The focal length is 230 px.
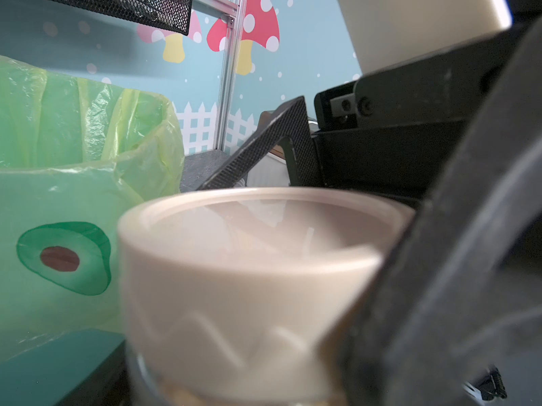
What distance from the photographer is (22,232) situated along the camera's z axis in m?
0.11

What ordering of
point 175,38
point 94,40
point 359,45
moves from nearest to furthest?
1. point 359,45
2. point 94,40
3. point 175,38

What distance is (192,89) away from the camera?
0.72 meters

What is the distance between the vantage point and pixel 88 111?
0.25 m

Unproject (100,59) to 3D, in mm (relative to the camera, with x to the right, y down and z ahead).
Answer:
(-385, -302, 489)

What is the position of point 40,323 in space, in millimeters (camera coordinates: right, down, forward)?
(-139, 68, 133)

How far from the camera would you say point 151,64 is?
584 millimetres

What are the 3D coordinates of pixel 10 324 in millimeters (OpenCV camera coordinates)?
(-145, 63, 123)

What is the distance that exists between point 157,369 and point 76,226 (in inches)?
4.25

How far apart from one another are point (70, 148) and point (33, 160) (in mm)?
39

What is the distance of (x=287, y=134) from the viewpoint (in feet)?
0.37

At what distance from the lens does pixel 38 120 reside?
9.20 inches

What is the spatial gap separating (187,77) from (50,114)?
1.732ft

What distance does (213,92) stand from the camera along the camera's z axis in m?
0.80

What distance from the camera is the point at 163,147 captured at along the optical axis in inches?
6.66

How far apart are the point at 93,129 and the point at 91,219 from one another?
0.601ft

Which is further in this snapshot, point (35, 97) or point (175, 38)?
point (175, 38)

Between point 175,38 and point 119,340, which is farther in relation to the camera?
point 175,38

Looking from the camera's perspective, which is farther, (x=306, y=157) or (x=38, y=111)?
(x=38, y=111)

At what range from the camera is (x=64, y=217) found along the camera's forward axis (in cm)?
11.3

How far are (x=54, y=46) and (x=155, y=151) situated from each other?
50.4 centimetres

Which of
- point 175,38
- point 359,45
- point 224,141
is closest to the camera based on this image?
point 359,45

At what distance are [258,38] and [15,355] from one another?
83.6cm
